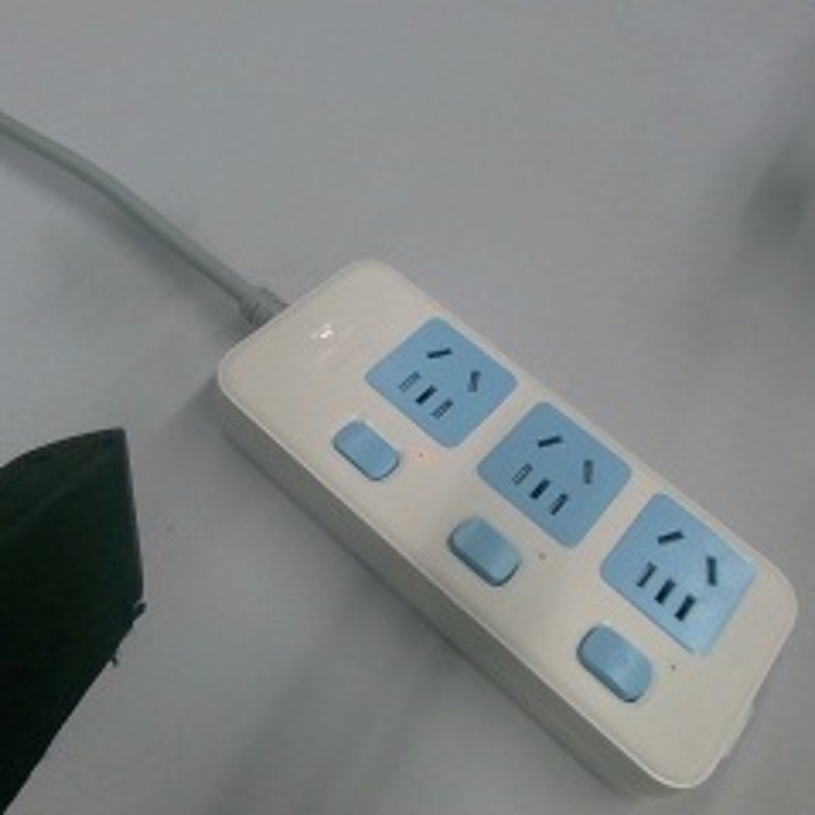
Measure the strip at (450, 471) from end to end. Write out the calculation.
Real size ~ 16.7 cm
Edge pixels: (270, 321), (749, 721)
Size in pixels = sqrt((749 - 270)**2 + (721 - 321)**2) = 624 px
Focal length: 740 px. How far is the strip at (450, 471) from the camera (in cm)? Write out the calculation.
Distance = focal length * real size / size in pixels = 740 * 16.7 / 624 = 19.8 cm
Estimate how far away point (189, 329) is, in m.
0.249
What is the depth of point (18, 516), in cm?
6.8
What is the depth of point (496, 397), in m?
0.219
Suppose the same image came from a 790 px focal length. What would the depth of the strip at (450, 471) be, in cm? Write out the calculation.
Distance = focal length * real size / size in pixels = 790 * 16.7 / 624 = 21.1 cm
